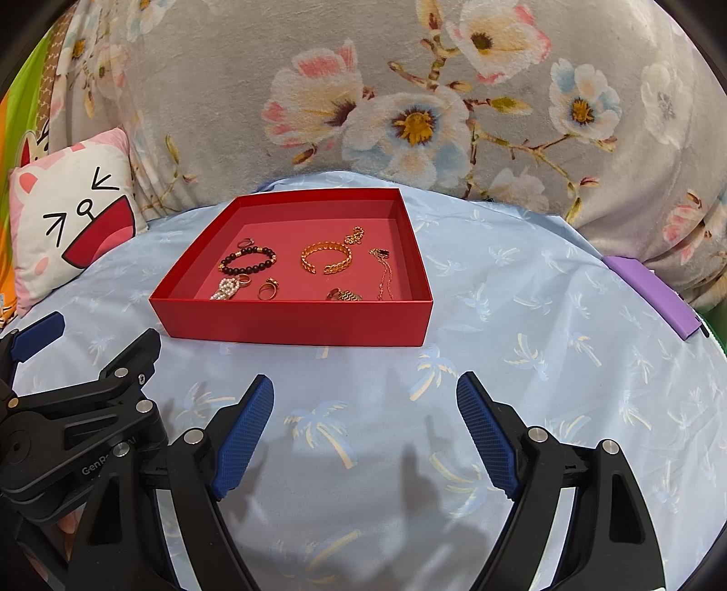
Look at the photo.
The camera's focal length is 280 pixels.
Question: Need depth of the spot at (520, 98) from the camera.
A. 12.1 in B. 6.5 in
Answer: A.

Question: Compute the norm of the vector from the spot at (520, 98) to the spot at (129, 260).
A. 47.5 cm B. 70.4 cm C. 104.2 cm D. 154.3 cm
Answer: B.

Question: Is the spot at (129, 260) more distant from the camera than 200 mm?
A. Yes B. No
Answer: A.

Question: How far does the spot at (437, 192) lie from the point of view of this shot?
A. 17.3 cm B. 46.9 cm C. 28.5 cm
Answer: B.

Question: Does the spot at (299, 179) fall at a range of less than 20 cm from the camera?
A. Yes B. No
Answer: B.

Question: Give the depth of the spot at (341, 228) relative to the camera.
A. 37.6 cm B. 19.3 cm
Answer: A.

